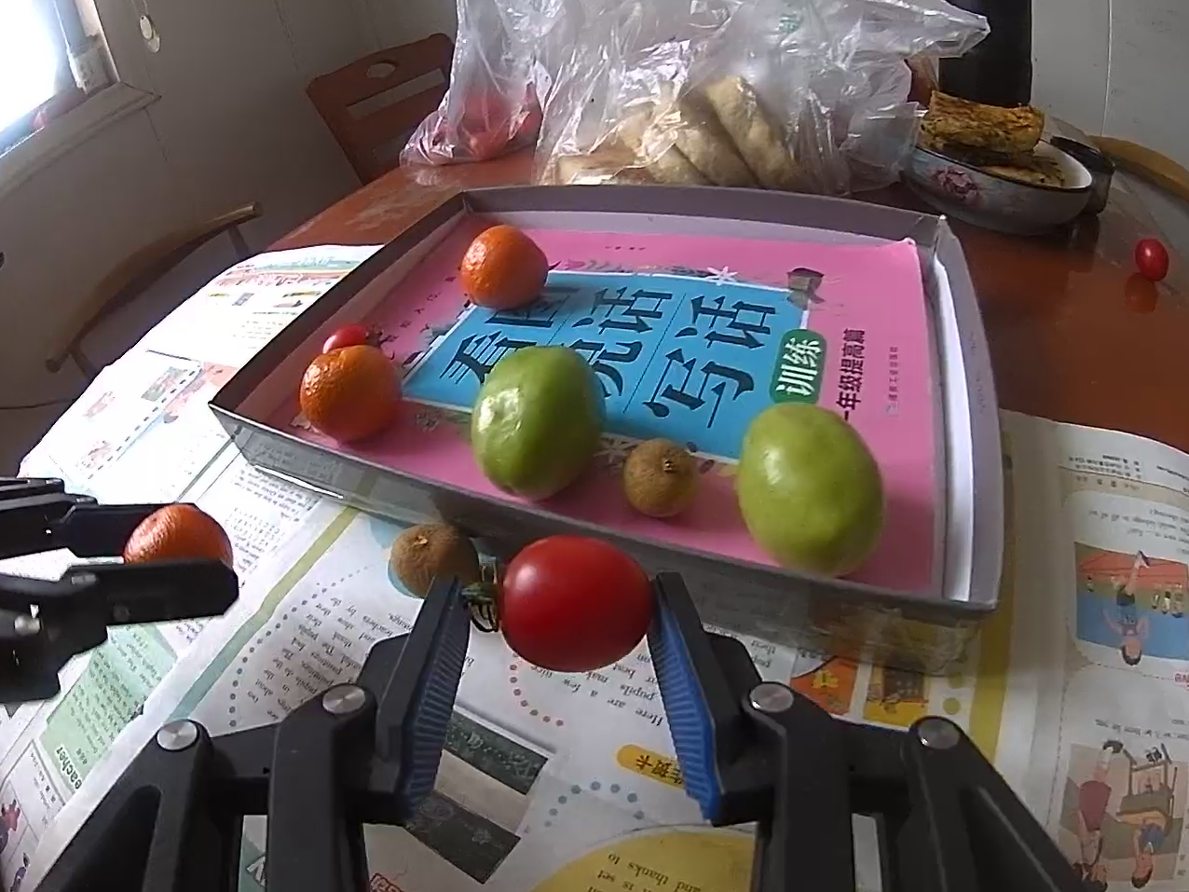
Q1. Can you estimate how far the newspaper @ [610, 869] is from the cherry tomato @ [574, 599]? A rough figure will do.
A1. ~78mm.

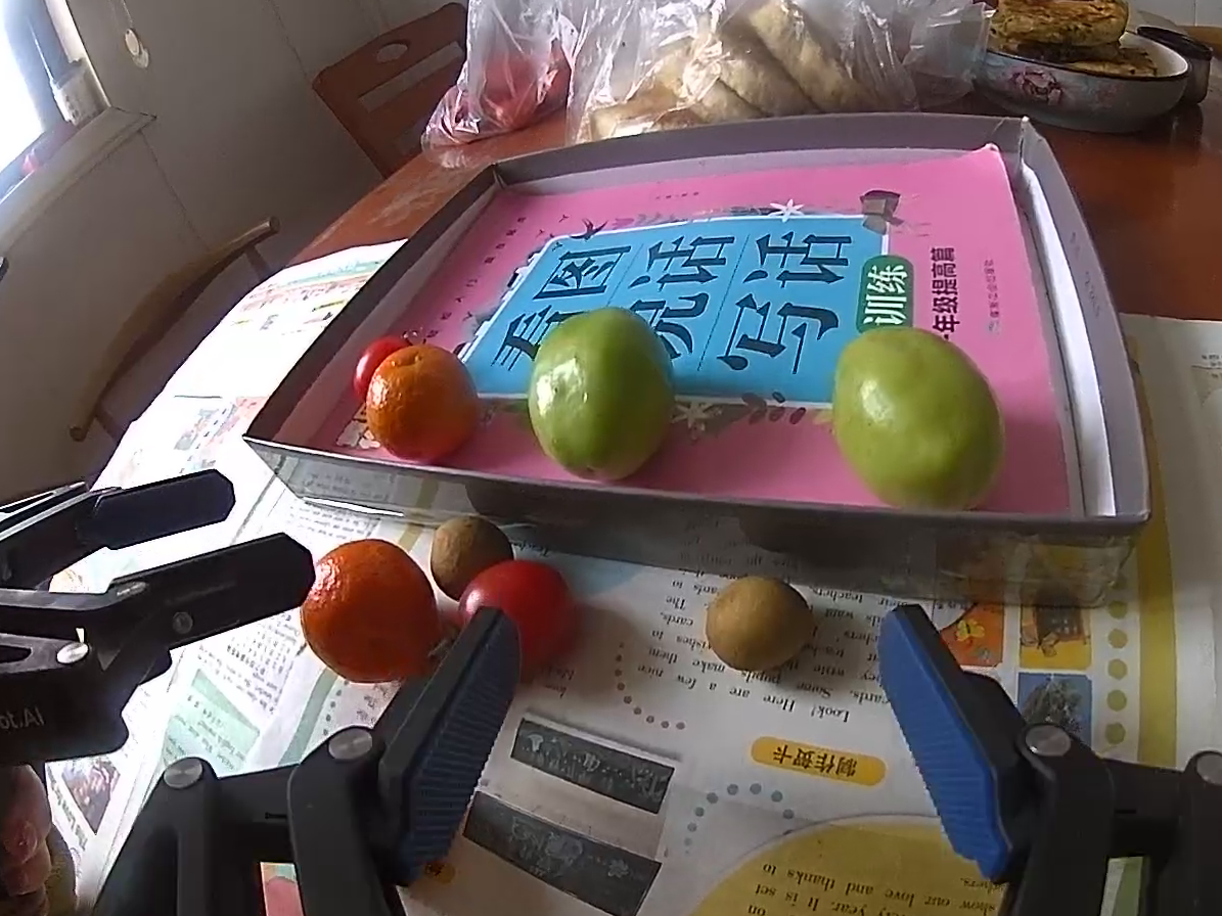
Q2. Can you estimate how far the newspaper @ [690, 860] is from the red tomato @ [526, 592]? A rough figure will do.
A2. ~77mm.

